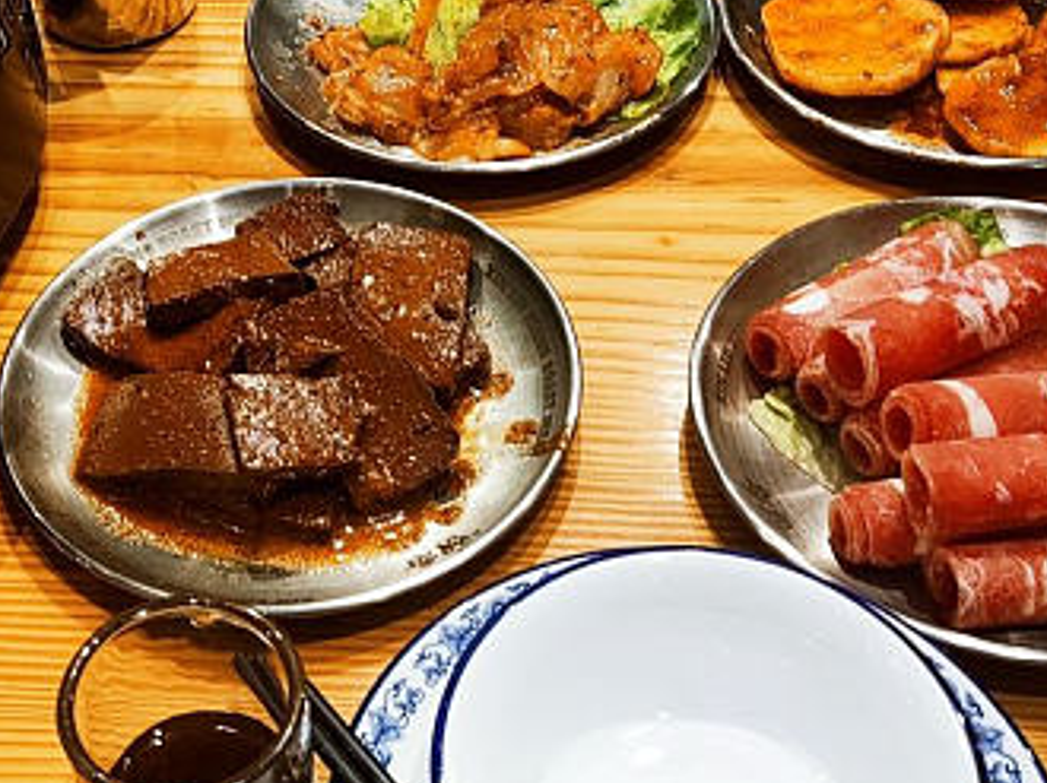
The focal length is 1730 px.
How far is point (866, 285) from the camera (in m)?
0.545
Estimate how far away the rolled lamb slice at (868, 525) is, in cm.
49.3
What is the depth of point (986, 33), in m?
0.661
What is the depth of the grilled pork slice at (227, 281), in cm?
55.2
